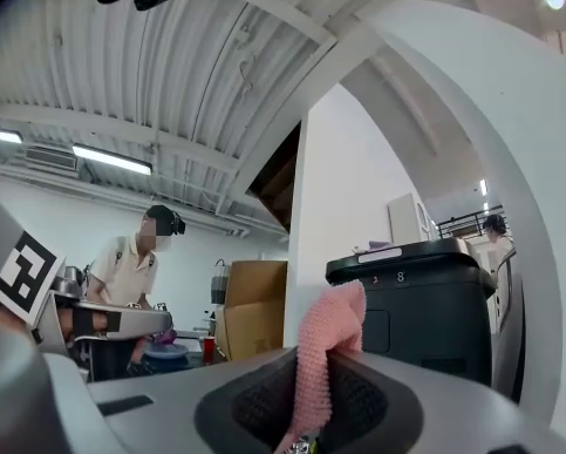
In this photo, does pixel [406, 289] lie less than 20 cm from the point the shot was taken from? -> No
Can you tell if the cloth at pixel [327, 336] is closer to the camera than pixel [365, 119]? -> Yes
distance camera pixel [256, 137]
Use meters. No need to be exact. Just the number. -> 1.81
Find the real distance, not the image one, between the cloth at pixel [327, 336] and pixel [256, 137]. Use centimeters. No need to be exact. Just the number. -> 200
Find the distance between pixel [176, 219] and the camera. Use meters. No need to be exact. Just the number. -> 0.93
